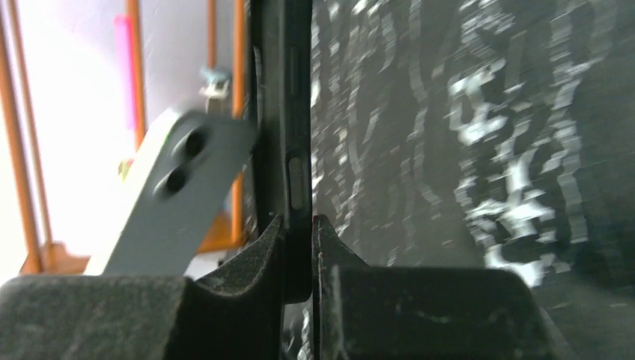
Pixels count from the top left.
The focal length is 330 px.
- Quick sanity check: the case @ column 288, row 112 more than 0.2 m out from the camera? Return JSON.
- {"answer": false}
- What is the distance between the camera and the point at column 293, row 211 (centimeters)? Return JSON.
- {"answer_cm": 12.6}
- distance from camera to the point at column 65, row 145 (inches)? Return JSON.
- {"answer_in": 18.8}
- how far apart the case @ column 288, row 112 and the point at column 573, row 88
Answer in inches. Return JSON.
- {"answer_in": 5.1}
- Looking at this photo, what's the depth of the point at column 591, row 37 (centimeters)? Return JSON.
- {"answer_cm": 13.8}
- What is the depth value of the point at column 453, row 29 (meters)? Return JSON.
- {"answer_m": 0.195}
